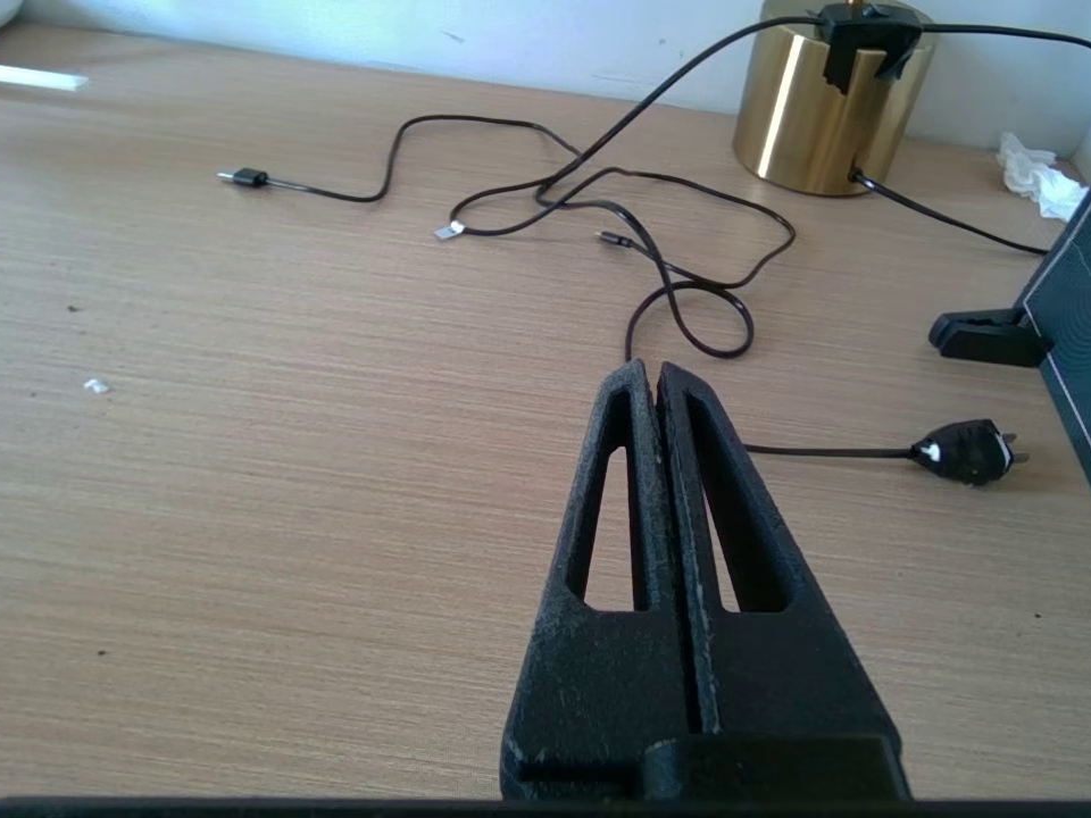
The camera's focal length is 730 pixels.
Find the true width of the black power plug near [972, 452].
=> 3.1 cm
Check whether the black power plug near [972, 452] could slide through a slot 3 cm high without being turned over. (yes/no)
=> yes
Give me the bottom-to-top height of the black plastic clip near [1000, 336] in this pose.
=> 2.0 cm
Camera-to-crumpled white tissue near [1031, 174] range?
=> 52.4 cm
